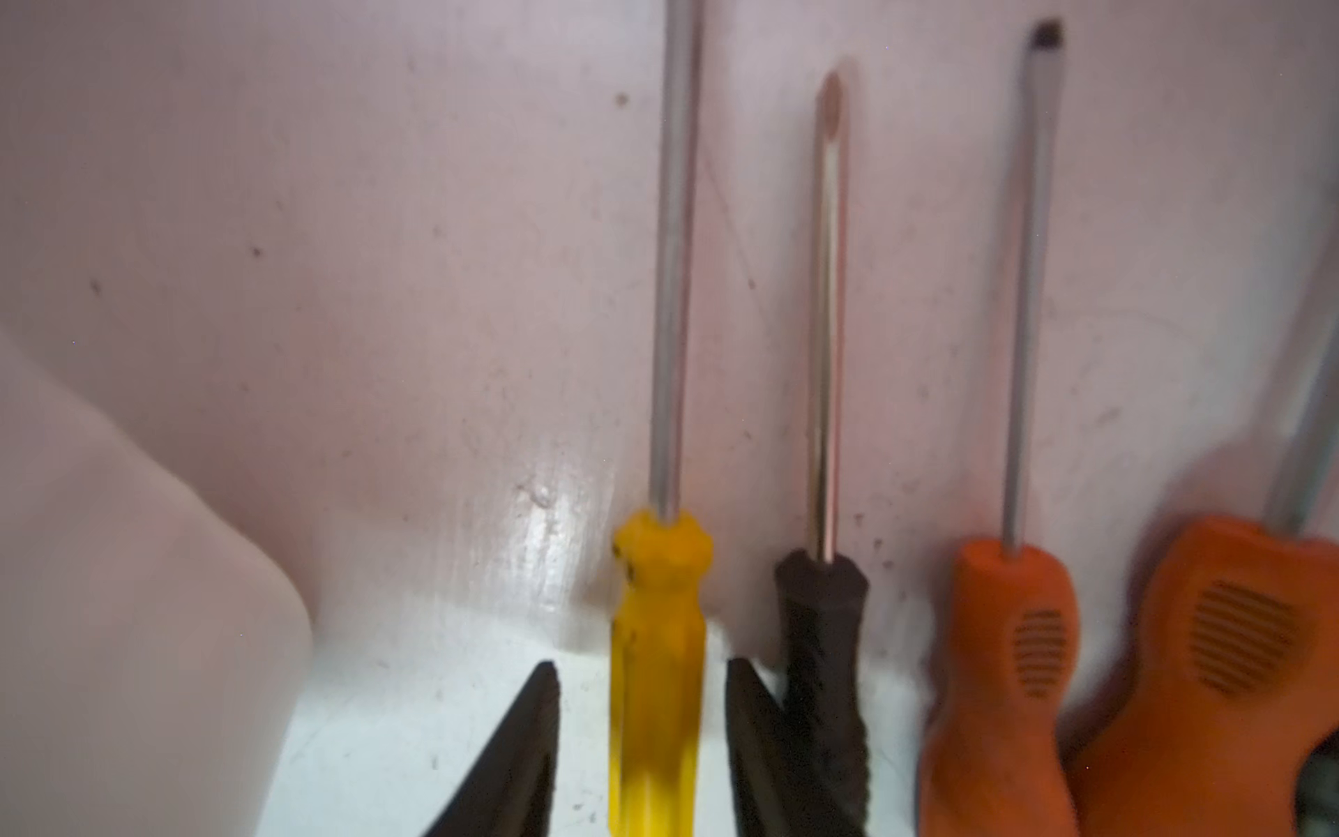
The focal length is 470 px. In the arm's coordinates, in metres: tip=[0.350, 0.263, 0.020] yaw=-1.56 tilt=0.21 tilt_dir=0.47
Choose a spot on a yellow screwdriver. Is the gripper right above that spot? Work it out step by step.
Yellow screwdriver: pixel (656, 623)
Spot straight below the gripper: (655, 685)
Offset right in the image ≈ 0.001 m
Offset up in the image ≈ 0.020 m
Image right, in the arm's axes = (cos(yaw), sin(yaw)) = (cos(-1.56), sin(-1.56)) = (0.011, -1.000)
Image up, in the arm's axes = (-sin(yaw), cos(yaw)) = (1.000, 0.011)
Move = offset right × image right + offset up × image up = 0.001 × (0.011, -1.000) + 0.020 × (1.000, 0.011) = (0.020, -0.001) m
Goal = tip + move = (0.350, 0.263) + (0.020, -0.001) = (0.370, 0.262) m
Length of the move = √(0.020² + (-0.001)²) = 0.02002 m
Lined up (within 0.02 m)? 0.02002 ≥ 0.02, so no
